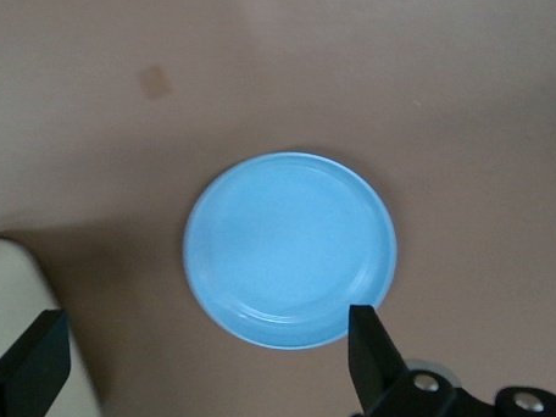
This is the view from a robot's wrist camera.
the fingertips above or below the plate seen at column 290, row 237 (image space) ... Below.
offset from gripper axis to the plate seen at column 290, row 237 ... Right: 5.8 cm, then down: 5.9 cm.
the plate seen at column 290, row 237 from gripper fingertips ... 30.5 cm.
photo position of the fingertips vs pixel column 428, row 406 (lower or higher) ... Higher.
